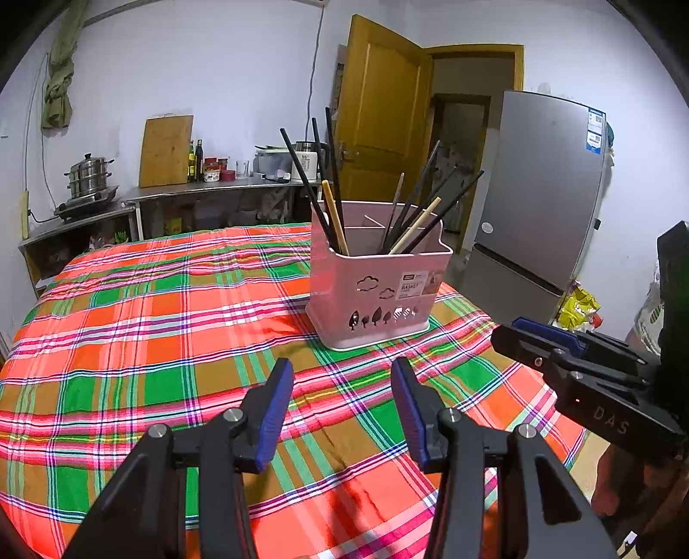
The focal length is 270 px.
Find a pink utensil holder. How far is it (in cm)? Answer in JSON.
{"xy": [367, 297], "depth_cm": 26.0}
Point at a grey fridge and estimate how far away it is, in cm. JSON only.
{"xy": [541, 204], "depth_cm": 76.7}
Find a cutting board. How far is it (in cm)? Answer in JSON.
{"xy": [168, 134], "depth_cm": 107.3}
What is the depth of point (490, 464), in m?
0.062
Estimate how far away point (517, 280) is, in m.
0.928
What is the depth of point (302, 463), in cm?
16.5
